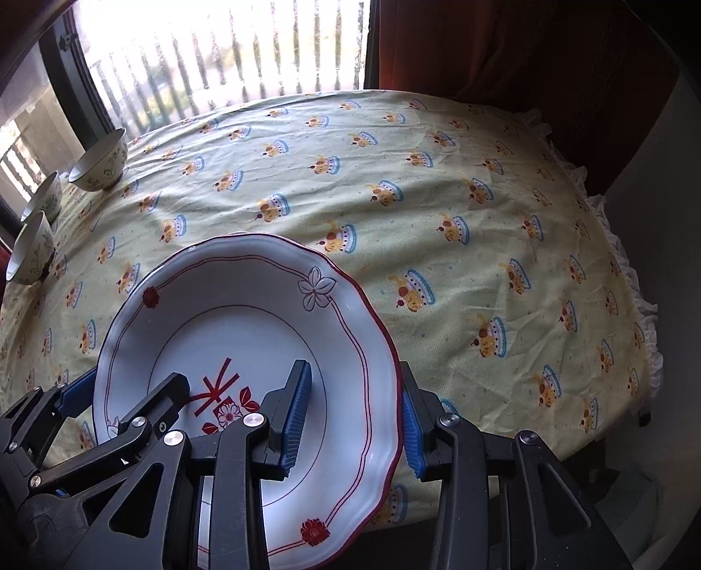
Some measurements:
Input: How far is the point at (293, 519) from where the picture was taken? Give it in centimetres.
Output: 8.3 centimetres
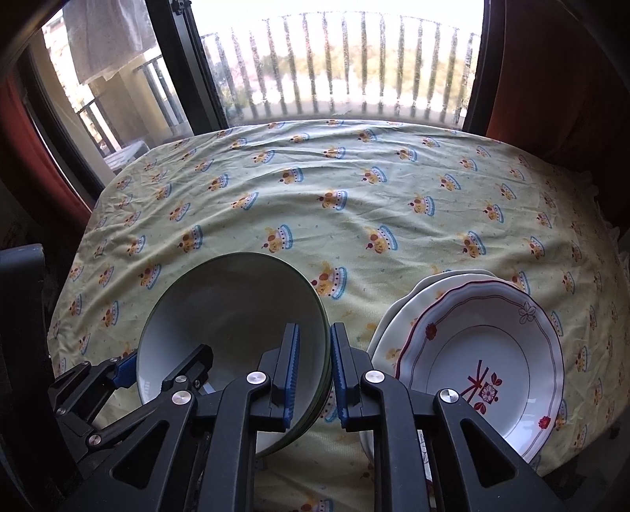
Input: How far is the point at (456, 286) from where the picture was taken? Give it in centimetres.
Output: 17.7 centimetres
